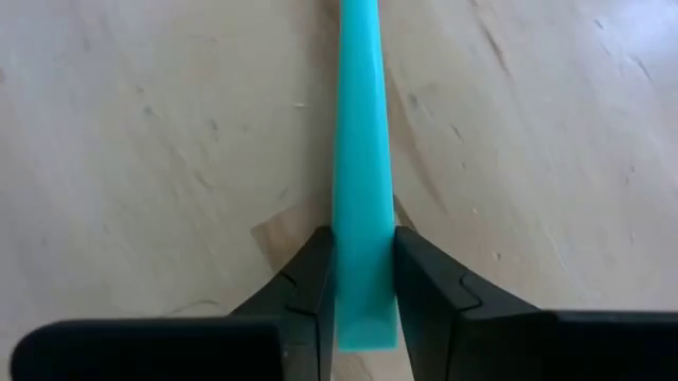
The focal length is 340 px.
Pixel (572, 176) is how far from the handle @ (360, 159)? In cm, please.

Around 6.7 centimeters.

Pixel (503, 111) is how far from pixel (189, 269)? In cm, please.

Around 10.4 centimeters.

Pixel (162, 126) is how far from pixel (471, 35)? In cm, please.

Around 9.4 centimeters.

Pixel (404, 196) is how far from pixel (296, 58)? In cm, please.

Around 5.1 centimeters.

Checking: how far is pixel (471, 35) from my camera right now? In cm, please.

Around 10.3 centimeters.

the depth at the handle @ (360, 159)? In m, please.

Around 0.093 meters.

